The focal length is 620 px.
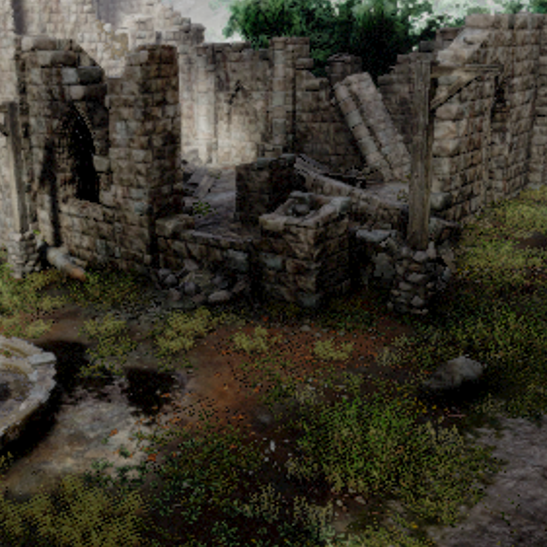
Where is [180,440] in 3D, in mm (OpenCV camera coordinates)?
(-1360, 2293, 8821)

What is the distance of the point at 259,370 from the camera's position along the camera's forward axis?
1075 cm

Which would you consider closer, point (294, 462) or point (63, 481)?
point (63, 481)

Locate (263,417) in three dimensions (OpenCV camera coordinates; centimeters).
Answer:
(-24, 206, 950)

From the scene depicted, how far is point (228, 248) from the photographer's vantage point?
47.0 feet

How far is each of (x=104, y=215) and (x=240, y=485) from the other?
1046cm

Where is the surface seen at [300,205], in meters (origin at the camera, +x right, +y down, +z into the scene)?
(0.47, -1.49, 13.55)

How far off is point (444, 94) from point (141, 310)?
7270 millimetres

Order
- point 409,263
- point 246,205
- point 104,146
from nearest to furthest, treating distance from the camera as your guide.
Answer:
point 409,263
point 104,146
point 246,205

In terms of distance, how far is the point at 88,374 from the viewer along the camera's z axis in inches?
408

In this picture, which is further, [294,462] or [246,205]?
[246,205]

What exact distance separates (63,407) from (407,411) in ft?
16.6

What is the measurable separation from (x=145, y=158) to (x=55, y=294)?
4.00m

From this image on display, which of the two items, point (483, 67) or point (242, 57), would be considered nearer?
point (483, 67)

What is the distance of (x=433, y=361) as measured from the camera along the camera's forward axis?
11228 millimetres

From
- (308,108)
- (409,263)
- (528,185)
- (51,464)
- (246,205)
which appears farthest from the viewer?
(308,108)

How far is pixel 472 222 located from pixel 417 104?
27.3ft

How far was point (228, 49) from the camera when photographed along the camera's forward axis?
98.3 feet

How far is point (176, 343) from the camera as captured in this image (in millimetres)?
11332

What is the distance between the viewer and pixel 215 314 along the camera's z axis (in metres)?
12.8

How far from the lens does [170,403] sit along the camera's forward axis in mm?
9699

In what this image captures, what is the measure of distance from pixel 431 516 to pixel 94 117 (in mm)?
12785

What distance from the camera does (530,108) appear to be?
902 inches
